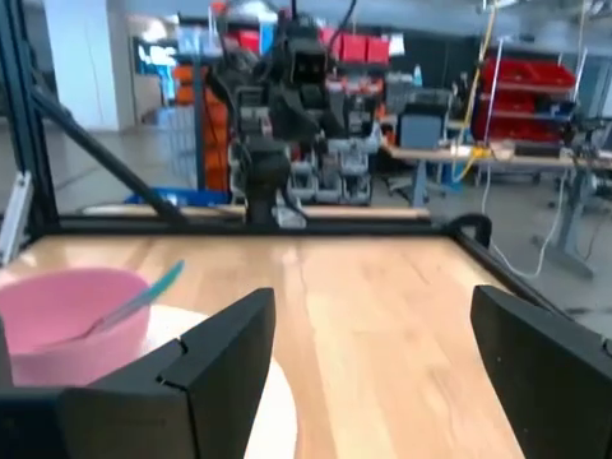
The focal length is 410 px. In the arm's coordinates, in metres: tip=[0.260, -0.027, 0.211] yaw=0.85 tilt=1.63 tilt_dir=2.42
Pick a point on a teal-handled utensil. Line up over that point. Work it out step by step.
Teal-handled utensil: pixel (142, 302)
Where the gripper would land: below the image
Offset right in the image ≈ -0.176 m
Offset up in the image ≈ 0.237 m
Image right, in the arm's axes = (cos(yaw), sin(yaw)) = (cos(0.85), sin(0.85)) = (0.660, 0.751)
Image up, in the arm's axes = (-sin(yaw), cos(yaw)) = (-0.751, 0.660)
Move = offset right × image right + offset up × image up = -0.176 × (0.660, 0.751) + 0.237 × (-0.751, 0.660) = (-0.294, 0.024) m
Target = tip + move = (0.260, -0.027) + (-0.294, 0.024) = (-0.034, -0.003) m
Length of the move = √((-0.294)² + 0.024²) = 0.295 m
Lined up already (within 0.02 m)? 0.295 ≥ 0.02, so no
